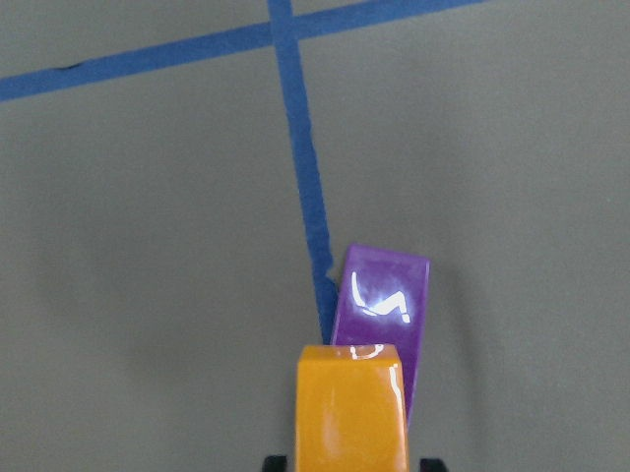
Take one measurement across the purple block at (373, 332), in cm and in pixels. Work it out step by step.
Physical size ≈ 3.5 cm
Edge pixels: (335, 326), (420, 340)
Size in the image = √((420 − 335)² + (340 − 326)²) = 86 px
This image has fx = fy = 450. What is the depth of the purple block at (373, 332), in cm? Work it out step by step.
Depth = focal length × physical size / size in the image = 450 × 3.5 / 86 = 18.3 cm
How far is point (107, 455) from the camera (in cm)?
20.3
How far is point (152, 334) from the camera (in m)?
0.199
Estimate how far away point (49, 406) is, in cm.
20.4
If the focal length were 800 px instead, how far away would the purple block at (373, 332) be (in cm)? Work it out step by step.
Depth = focal length × physical size / size in the image = 800 × 3.5 / 86 = 32.6 cm
